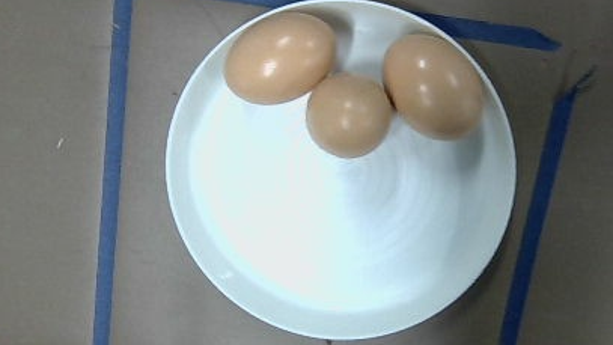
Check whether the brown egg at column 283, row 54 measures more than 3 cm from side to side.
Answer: Yes.
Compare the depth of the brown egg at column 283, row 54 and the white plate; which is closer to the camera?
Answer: brown egg
